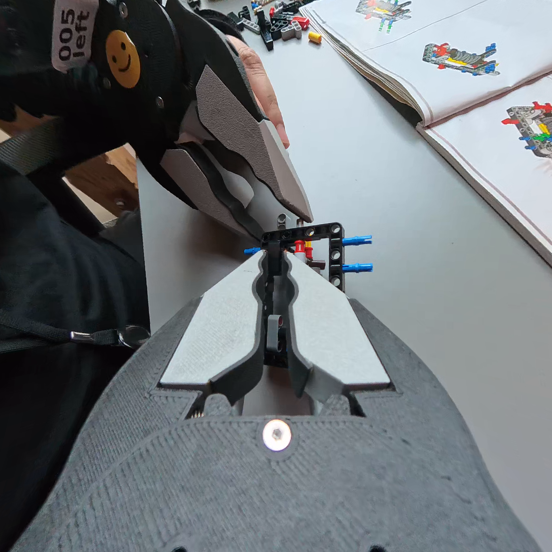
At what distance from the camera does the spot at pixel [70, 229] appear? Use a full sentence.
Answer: Along the camera's viewing axis, the spot at pixel [70, 229] is 25.8 centimetres out.
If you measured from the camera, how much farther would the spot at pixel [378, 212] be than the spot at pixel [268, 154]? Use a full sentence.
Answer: The additional distance from the camera to the spot at pixel [378, 212], beyond the spot at pixel [268, 154], is 5.5 centimetres.
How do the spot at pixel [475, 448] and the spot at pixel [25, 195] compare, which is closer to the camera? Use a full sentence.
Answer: Between the spot at pixel [475, 448] and the spot at pixel [25, 195], the one closer to the camera is the spot at pixel [475, 448].
